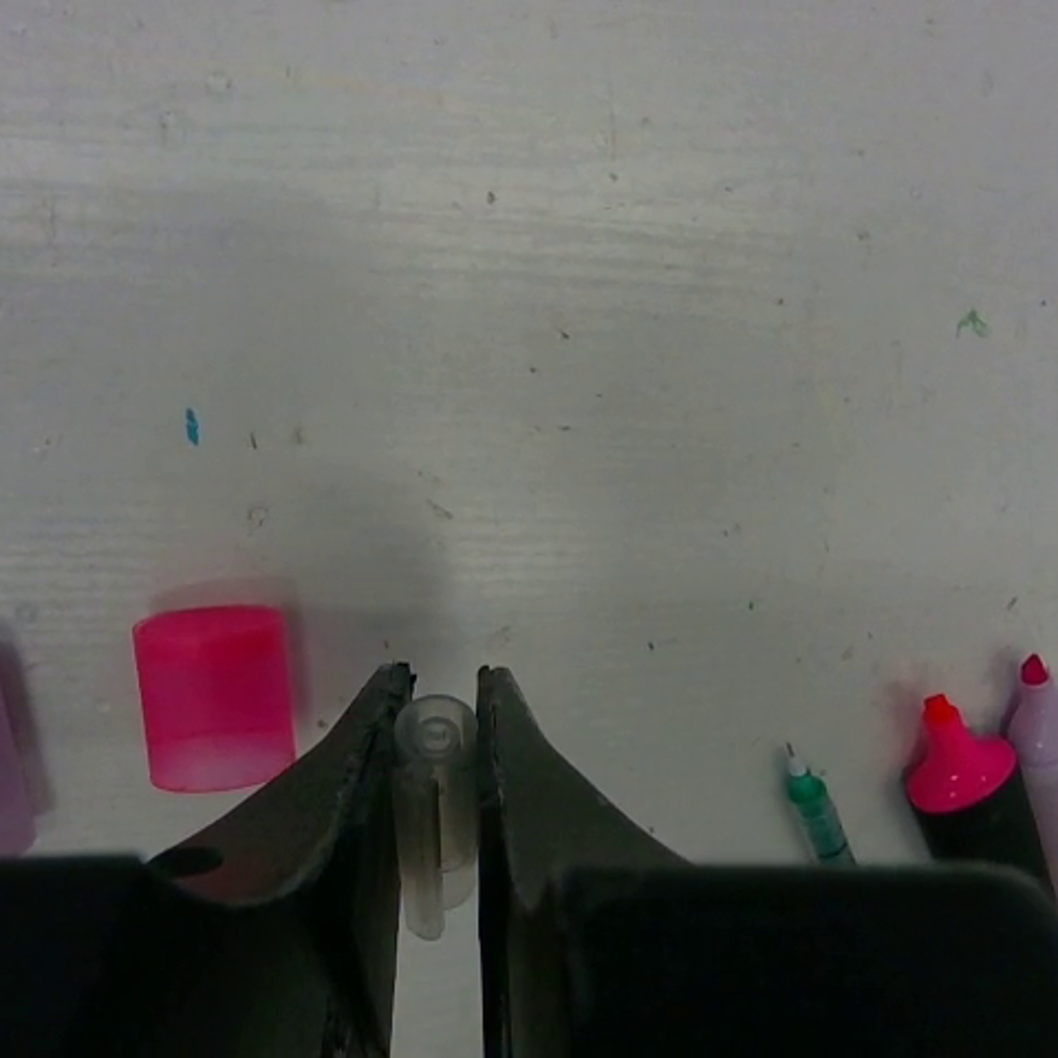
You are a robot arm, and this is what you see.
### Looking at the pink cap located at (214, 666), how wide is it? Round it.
3 cm

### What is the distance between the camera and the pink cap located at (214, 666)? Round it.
15 cm

